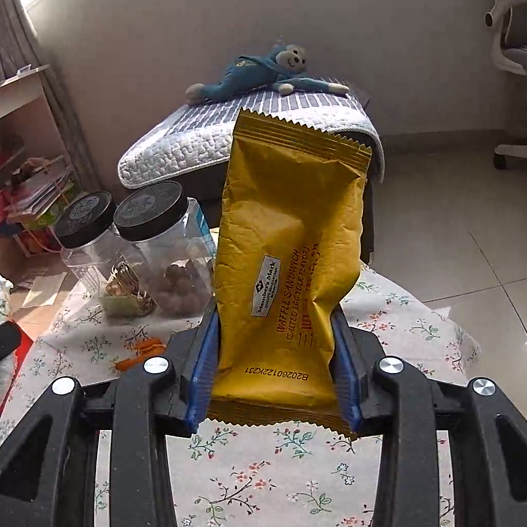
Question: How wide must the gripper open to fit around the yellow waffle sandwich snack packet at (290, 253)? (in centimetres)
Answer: approx. 4.9 centimetres

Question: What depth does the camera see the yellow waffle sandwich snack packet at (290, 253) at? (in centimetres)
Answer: approx. 11.1 centimetres

